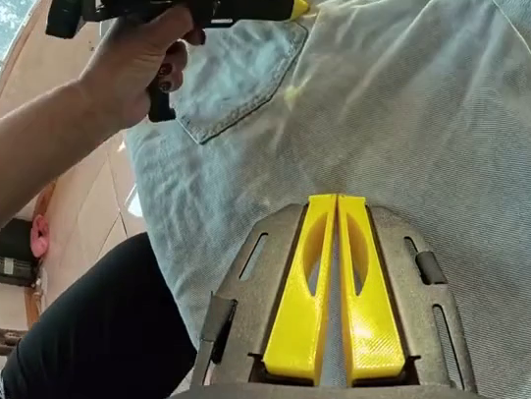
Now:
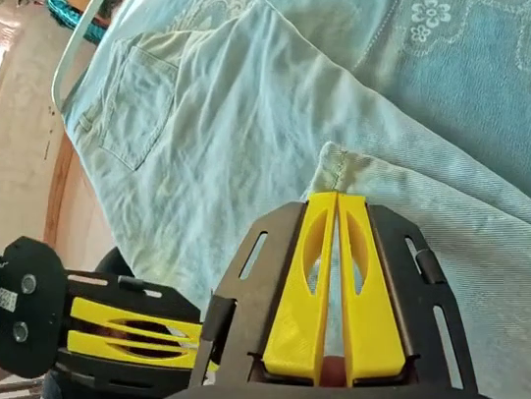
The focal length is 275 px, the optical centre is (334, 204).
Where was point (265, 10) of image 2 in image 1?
[484, 3]
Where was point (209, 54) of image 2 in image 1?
[372, 25]
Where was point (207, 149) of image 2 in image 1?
[356, 160]
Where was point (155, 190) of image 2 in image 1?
[239, 188]
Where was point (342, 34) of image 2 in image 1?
out of view
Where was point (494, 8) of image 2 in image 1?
out of view
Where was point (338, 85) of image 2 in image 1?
out of view
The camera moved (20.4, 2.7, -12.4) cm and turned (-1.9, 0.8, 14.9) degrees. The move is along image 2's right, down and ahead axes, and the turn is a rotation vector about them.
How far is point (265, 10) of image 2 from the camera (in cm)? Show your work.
Same point in image 1: (484, 3)
Lens distortion: too large to triangulate
Depth: about 35.0 cm
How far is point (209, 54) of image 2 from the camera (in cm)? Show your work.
Same point in image 1: (372, 25)
Lens distortion: too large to triangulate
Depth: about 41.4 cm
